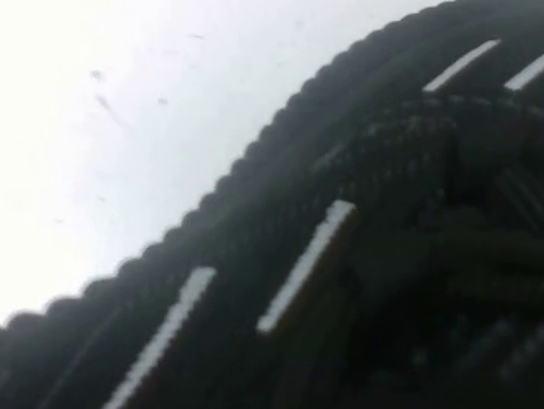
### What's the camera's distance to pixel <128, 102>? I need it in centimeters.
39cm.

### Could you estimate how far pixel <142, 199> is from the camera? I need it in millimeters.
394mm.

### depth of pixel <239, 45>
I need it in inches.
17in.

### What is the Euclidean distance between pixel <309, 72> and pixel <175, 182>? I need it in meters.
0.09m.

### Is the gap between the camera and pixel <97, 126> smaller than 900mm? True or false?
True.

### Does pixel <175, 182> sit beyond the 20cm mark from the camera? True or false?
True.

